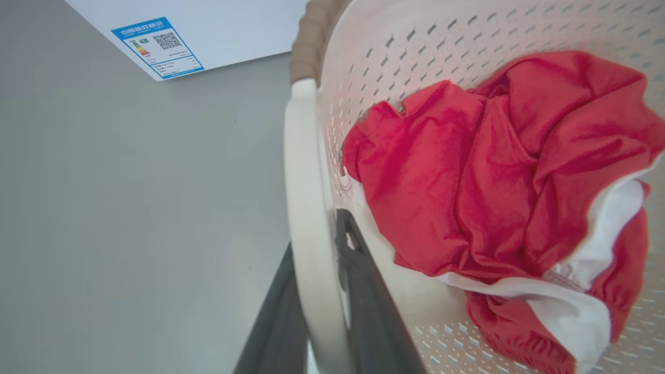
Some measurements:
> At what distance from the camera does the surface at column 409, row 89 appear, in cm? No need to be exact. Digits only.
20
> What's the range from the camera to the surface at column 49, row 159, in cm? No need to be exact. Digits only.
24
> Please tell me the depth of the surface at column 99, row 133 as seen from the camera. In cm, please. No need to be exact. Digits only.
24
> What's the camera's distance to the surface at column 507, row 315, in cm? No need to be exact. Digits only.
15
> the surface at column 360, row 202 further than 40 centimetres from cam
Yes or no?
No
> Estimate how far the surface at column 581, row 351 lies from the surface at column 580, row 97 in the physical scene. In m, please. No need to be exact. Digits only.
0.15
